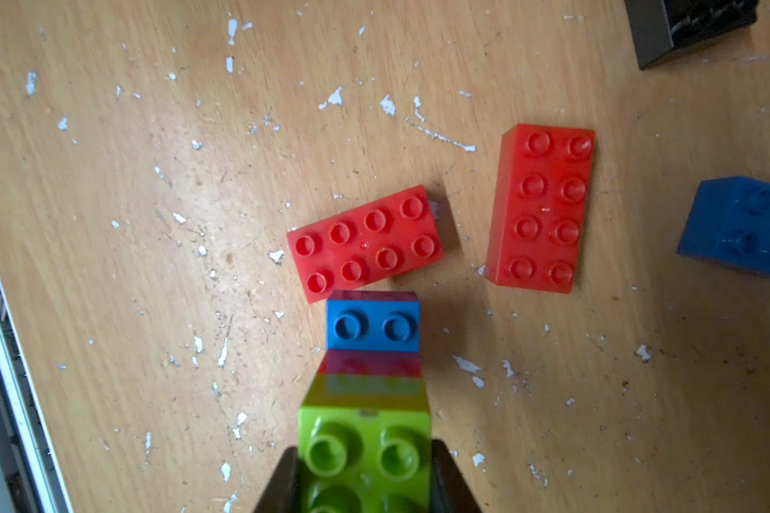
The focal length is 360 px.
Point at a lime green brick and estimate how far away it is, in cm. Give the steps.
Position in the image: (365, 445)
Endpoints: (303, 460), (429, 463)
Span in the image = sqrt((429 - 303)^2 + (463 - 460)^2) = 126 px
Actual span ≈ 2.8 cm
Distance = focal length * actual span / span in the image = 360 * 2.8 / 126 = 8.0 cm
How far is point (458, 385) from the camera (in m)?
0.177
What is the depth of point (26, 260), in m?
0.195
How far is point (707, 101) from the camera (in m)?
0.155
